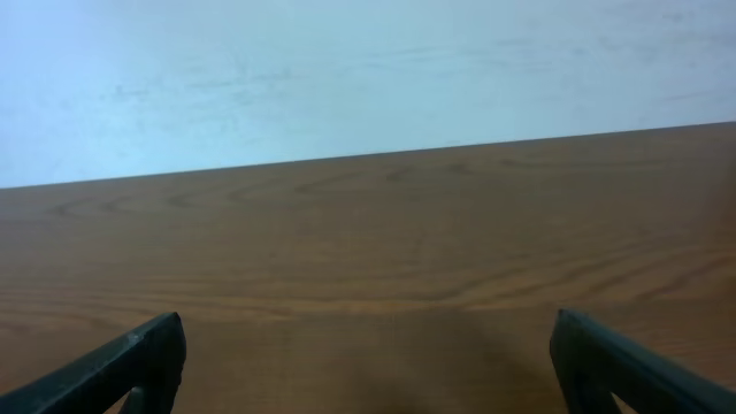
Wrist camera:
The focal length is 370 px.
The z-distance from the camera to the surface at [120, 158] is 0.649 metres.
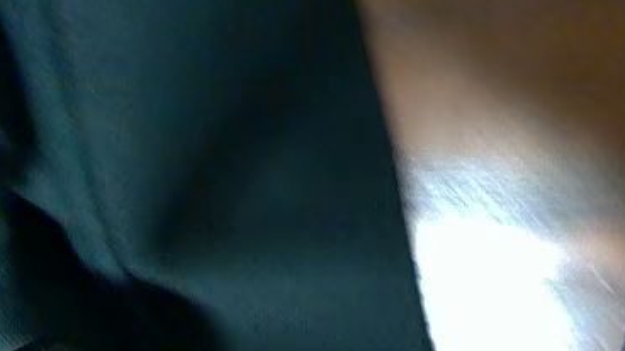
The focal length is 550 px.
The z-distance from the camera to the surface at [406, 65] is 0.095 metres.
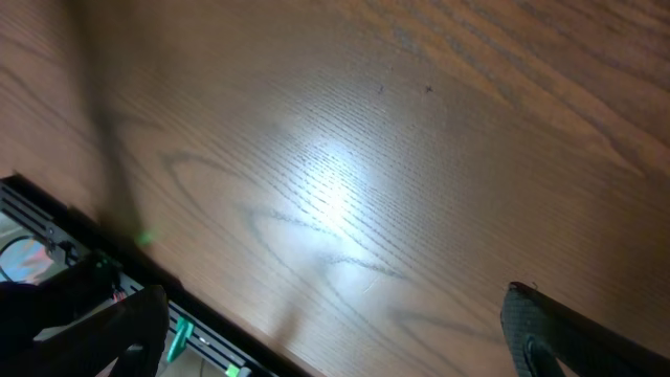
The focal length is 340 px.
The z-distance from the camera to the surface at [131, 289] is 0.443 metres.
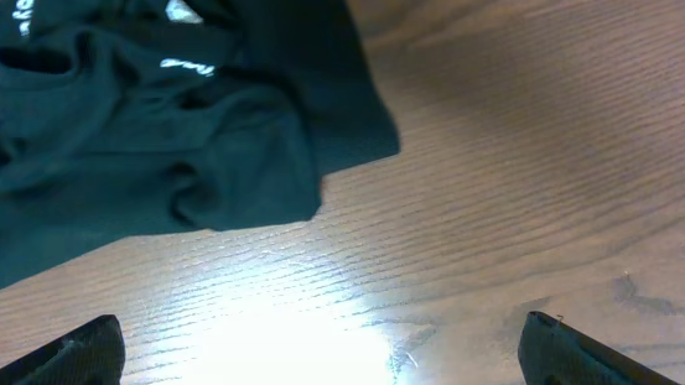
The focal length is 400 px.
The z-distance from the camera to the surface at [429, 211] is 0.264 metres.
